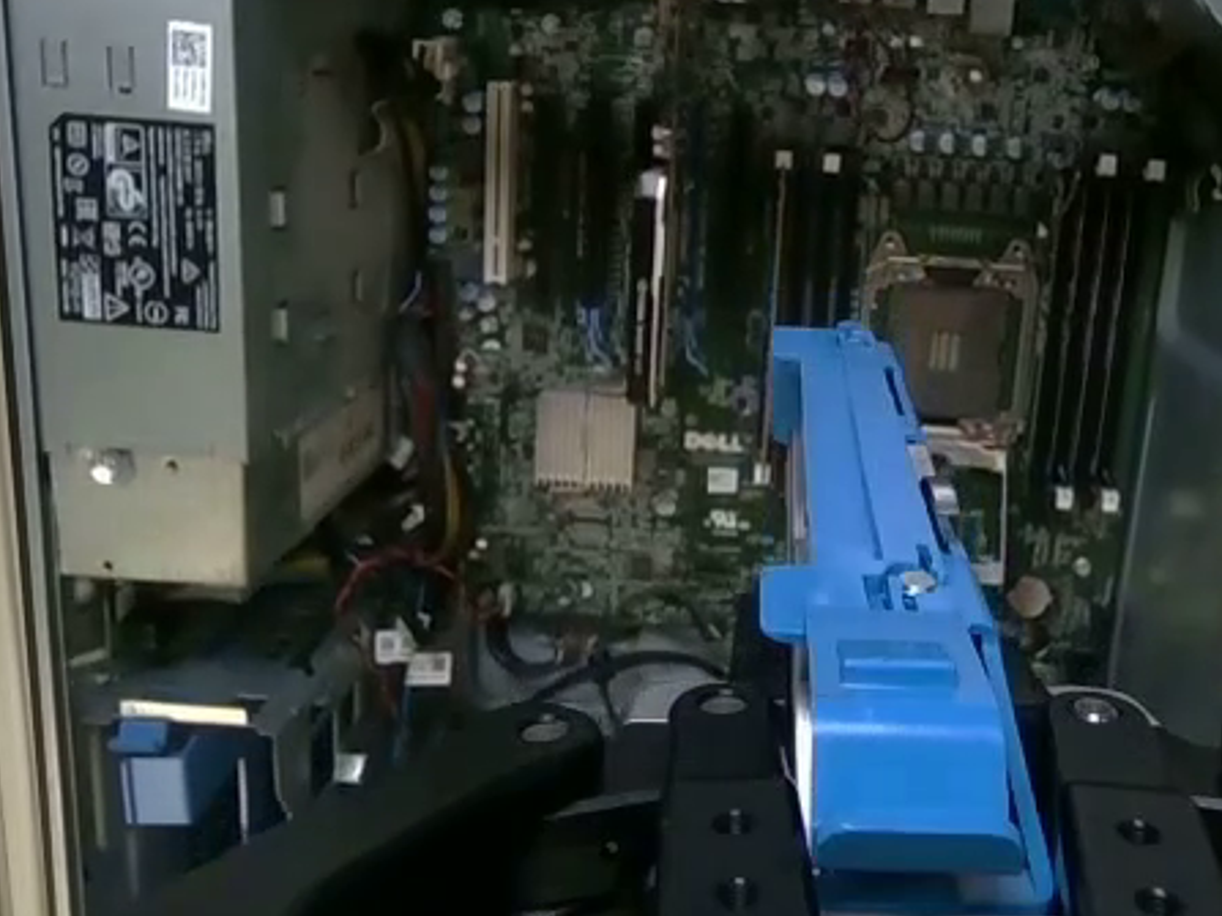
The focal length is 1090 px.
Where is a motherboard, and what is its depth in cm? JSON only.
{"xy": [679, 170], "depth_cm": 42.8}
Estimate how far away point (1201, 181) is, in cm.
45.5
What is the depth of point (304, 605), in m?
0.451
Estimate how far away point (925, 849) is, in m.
0.100
